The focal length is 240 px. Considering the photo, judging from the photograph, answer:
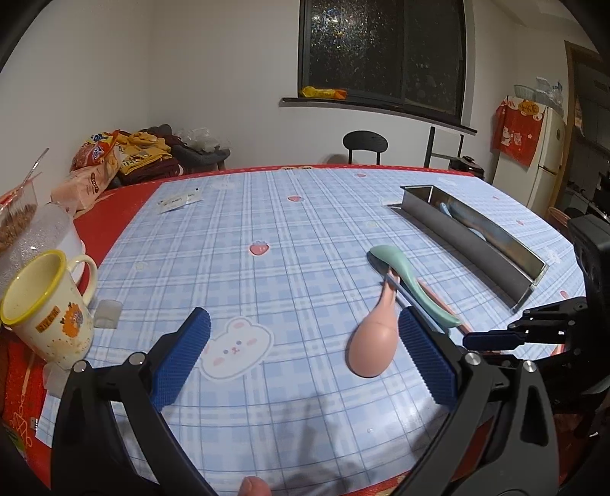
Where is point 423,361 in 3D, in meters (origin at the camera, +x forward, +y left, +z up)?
(0.081, -0.050, -0.049)

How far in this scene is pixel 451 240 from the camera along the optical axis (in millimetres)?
311

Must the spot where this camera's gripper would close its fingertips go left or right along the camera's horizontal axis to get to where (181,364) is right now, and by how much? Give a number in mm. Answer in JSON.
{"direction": "left", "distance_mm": 49}

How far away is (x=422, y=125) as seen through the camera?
1340 millimetres

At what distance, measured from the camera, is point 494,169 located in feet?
5.45

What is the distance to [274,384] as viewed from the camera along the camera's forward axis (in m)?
0.15

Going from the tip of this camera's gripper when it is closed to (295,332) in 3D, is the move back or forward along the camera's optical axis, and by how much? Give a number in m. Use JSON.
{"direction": "forward", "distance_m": 0.063}

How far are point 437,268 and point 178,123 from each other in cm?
133.3

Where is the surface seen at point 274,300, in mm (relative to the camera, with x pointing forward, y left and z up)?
(223, 30, -54)

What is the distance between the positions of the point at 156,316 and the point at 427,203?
0.40m

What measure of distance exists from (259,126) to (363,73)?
77.2 centimetres

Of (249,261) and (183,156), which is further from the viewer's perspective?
(183,156)

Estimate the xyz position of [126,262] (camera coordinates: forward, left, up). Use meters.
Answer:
(0.254, 0.247, -0.024)

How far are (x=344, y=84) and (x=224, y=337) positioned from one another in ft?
4.99

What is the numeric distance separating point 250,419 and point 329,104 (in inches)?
55.23

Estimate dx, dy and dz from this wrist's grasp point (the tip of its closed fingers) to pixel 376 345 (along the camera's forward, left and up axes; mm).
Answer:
(34, -55, -43)

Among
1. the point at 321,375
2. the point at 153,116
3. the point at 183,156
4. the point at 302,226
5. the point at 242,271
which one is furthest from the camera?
the point at 153,116

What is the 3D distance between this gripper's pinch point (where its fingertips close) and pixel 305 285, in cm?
11.1

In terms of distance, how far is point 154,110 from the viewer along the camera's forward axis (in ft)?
3.05

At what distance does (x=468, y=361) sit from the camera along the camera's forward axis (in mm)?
60

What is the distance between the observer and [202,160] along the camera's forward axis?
0.89m

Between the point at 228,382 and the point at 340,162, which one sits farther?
the point at 340,162

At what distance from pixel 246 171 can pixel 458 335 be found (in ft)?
1.83

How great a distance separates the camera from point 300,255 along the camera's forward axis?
0.29 meters

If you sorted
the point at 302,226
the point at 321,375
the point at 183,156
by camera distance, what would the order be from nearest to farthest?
the point at 321,375 < the point at 302,226 < the point at 183,156

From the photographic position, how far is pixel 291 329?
7.74 inches

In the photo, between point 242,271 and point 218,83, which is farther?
point 218,83
